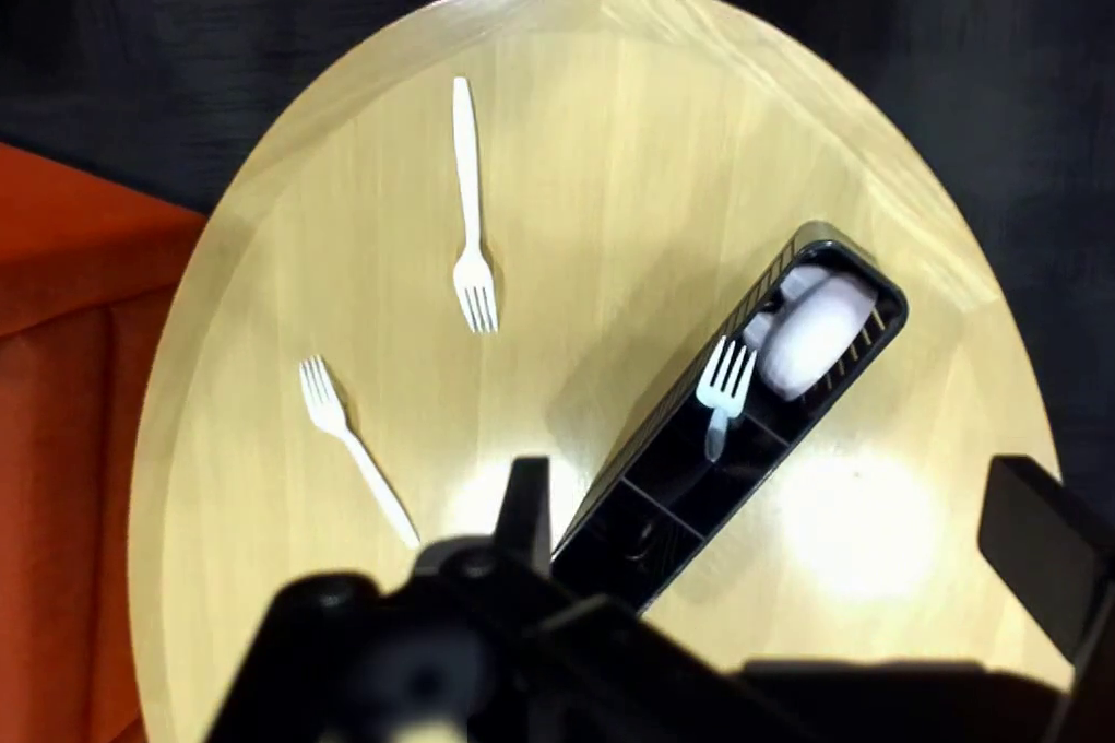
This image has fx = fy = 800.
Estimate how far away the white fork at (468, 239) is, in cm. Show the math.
Physical size ≈ 14.5 cm
Edges: (452, 100), (479, 333)
Size in pixels = √((479 − 452)² + (333 − 100)²) = 235 px
Distance from the camera = focal length × physical size / size in pixels = 800 × 14.5 / 235 = 49.4 cm
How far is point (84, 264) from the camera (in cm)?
79.2
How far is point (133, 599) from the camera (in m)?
0.69
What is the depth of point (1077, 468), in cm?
104.3
